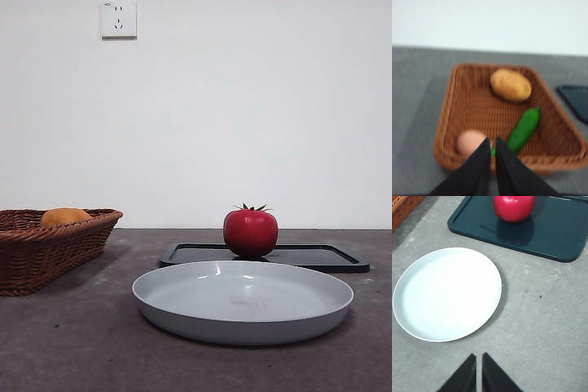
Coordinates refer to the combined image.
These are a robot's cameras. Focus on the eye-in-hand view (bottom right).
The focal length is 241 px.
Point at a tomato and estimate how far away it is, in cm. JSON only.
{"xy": [514, 199], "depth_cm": 42.6}
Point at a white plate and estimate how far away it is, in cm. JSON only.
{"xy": [447, 294], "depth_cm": 41.4}
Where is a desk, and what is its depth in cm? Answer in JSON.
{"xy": [559, 326], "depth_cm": 35.8}
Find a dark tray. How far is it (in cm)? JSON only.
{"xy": [559, 229], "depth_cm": 44.8}
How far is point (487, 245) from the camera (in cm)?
46.3
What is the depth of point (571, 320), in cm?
35.9
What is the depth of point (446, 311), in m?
0.396
